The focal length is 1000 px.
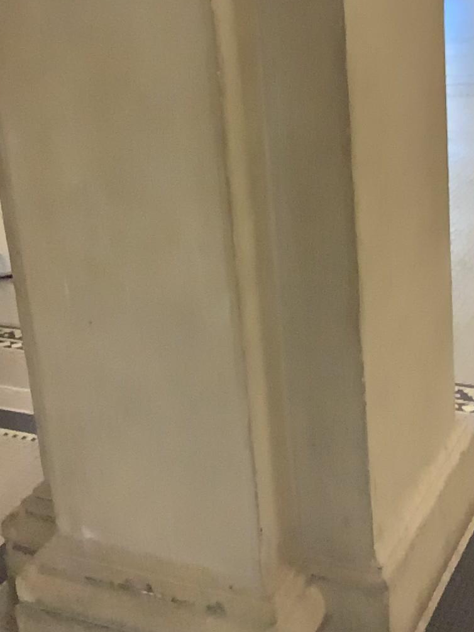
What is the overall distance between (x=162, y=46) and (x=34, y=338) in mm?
738

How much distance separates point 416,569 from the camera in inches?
94.7

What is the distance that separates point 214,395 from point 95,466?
1.29ft

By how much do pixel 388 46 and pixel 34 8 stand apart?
72 cm

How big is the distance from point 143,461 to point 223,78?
33.6 inches

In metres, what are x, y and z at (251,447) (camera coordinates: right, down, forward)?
(0.03, 0.26, 2.06)

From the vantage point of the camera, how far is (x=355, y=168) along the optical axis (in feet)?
6.37

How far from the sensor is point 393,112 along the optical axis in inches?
82.2

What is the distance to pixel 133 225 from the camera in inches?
77.9

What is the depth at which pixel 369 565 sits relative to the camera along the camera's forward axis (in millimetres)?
2219

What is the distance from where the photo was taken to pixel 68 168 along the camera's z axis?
78.7 inches

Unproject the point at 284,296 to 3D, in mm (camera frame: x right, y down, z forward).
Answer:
(97, -41, 2035)

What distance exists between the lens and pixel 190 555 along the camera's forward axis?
87.2 inches

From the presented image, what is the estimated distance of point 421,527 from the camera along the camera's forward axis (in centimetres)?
244

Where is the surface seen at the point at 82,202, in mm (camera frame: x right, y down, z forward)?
(-314, -231, 2014)

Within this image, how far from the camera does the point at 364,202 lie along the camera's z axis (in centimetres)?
200
